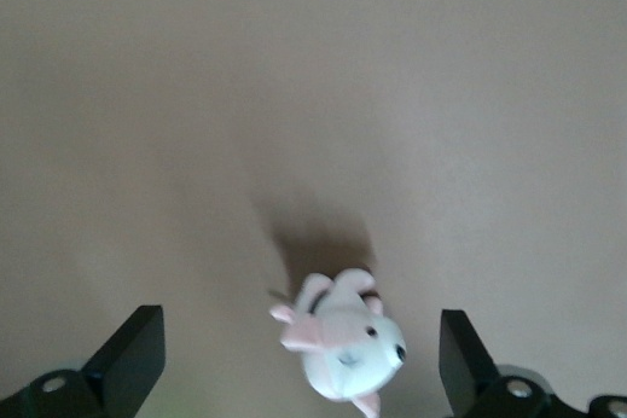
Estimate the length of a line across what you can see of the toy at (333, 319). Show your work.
Physical span ≈ 14.4 cm
Opposite edges: (305, 279), (381, 387)
Span in pixels = √((381 − 305)² + (387 − 279)²) = 132 px
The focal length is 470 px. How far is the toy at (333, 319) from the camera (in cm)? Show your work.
Depth = focal length × physical span / span in pixels = 470 × 14.4 / 132 = 51.3 cm
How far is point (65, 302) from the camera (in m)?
0.649
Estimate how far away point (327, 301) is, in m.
0.521
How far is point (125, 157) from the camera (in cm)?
55.2
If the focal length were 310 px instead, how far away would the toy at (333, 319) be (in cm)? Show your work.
Depth = focal length × physical span / span in pixels = 310 × 14.4 / 132 = 33.8 cm
